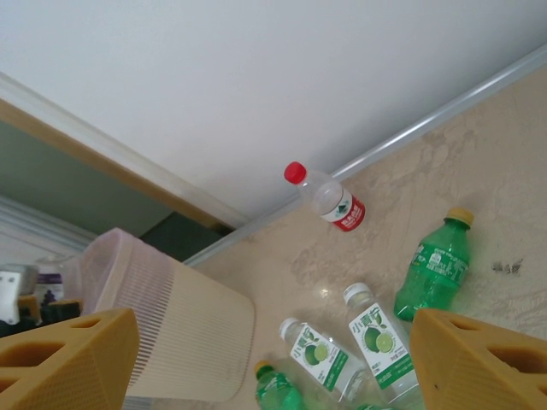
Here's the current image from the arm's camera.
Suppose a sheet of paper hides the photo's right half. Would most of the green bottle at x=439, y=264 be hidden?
yes
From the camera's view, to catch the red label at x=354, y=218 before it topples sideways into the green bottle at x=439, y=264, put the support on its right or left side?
right
